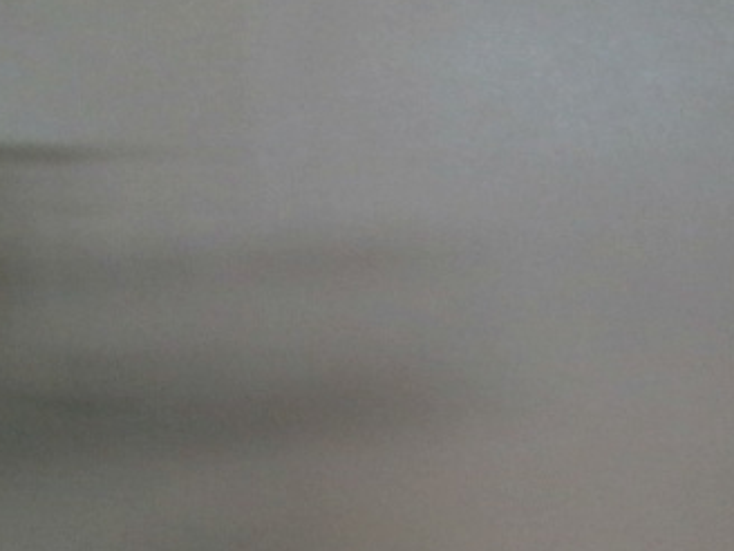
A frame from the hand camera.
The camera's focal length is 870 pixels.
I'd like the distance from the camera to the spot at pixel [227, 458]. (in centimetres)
It's 63.5 centimetres away.
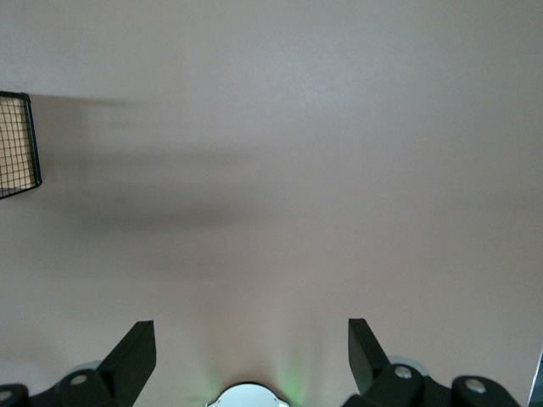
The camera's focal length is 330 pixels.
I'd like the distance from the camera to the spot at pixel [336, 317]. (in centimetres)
It's 68.9 centimetres away.
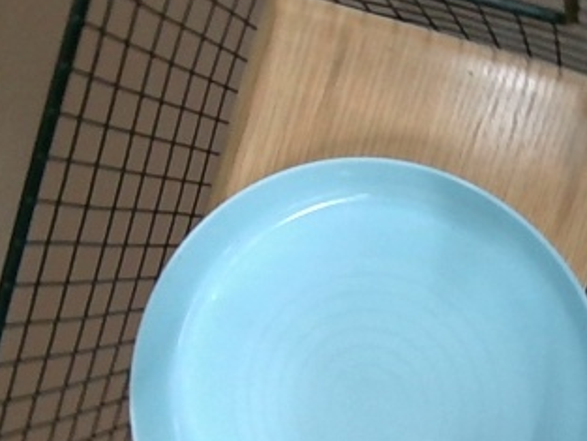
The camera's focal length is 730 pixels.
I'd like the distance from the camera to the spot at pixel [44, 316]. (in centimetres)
It's 50.3 centimetres away.
